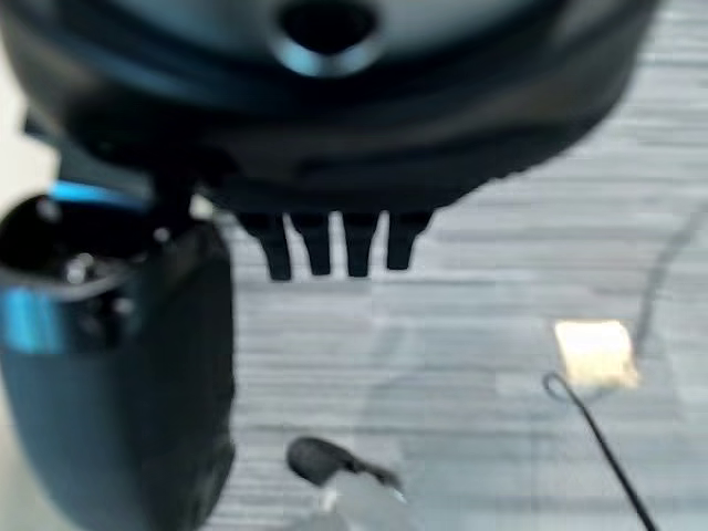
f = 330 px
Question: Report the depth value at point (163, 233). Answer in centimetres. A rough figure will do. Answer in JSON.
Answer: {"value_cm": 7}

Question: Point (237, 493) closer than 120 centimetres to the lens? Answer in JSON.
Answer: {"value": true}

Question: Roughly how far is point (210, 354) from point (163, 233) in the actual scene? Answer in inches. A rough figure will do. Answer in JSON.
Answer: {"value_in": 1}

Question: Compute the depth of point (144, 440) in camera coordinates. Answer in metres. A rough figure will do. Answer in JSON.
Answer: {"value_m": 0.07}

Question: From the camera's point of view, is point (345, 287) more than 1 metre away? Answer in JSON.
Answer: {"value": false}

